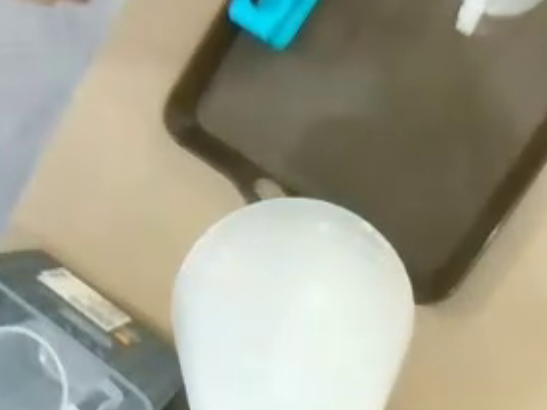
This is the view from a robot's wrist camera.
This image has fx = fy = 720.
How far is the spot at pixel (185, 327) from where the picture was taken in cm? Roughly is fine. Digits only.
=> 20
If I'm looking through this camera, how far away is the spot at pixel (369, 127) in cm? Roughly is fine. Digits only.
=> 59
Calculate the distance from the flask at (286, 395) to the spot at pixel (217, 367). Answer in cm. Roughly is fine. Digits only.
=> 3
